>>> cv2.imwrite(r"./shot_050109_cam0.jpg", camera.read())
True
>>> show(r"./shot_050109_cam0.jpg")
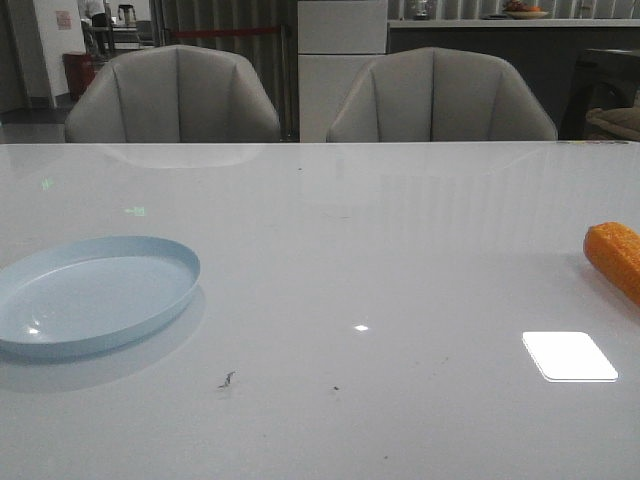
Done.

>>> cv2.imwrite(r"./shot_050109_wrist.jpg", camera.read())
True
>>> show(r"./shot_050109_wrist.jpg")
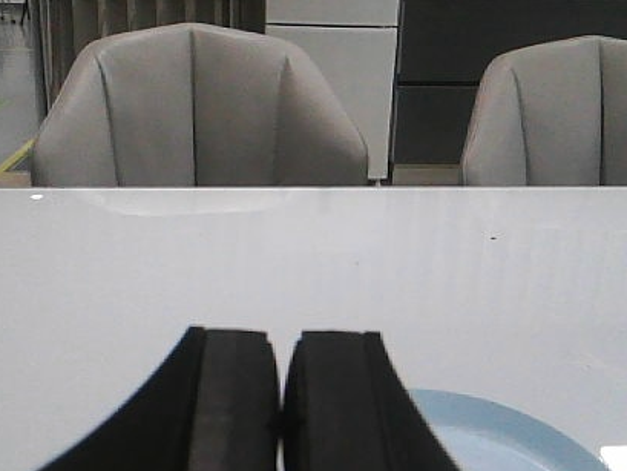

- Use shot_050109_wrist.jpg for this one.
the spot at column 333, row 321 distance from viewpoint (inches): 23.1
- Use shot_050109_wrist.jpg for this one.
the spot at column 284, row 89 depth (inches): 45.5
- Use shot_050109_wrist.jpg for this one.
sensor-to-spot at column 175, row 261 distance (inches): 27.2
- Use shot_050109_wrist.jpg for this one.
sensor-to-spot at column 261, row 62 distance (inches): 46.0
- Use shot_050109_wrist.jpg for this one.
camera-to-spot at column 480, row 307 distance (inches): 24.3
